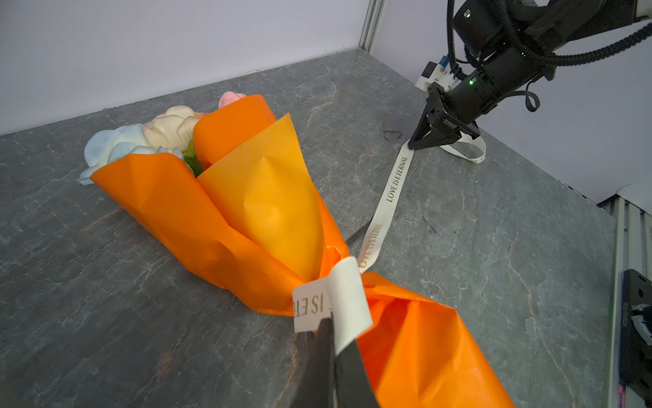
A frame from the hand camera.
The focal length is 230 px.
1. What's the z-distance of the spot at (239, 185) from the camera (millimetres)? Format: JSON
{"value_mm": 215}
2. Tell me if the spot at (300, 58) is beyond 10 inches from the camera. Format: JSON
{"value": true}
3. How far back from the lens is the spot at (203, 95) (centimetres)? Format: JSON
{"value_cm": 42.0}
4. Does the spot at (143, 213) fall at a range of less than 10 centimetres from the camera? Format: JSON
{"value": false}
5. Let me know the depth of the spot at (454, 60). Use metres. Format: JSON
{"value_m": 0.334}
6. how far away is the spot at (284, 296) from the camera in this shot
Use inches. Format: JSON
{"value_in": 8.0}
